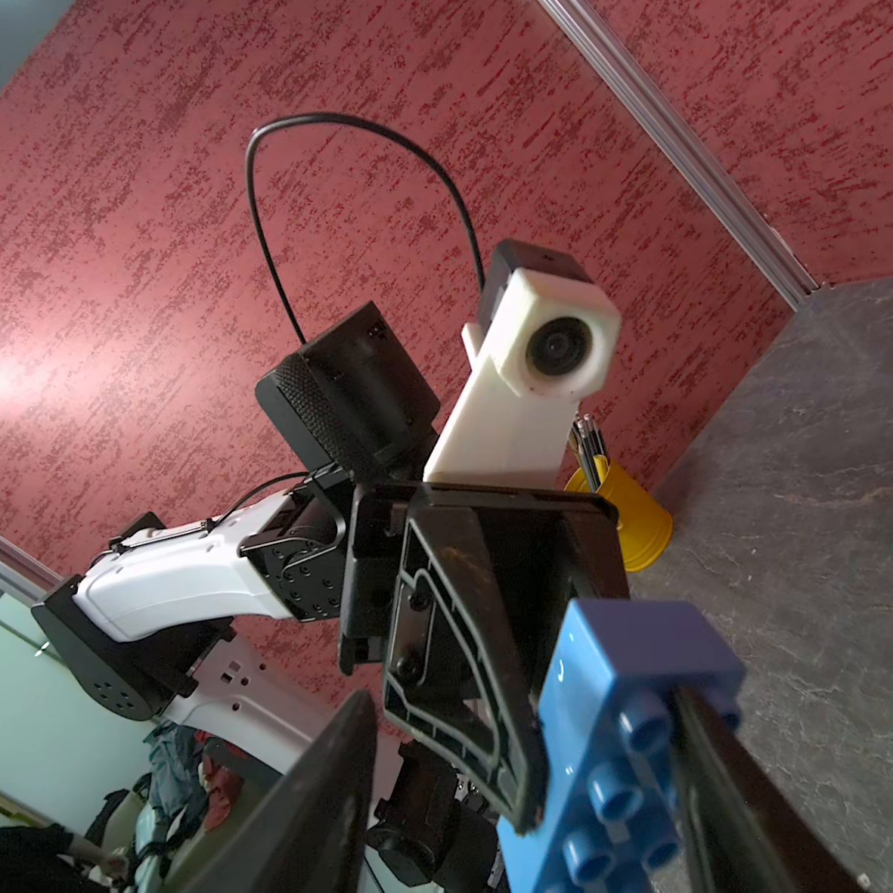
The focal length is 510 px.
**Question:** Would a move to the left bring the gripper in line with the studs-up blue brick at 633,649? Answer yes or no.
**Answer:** No.

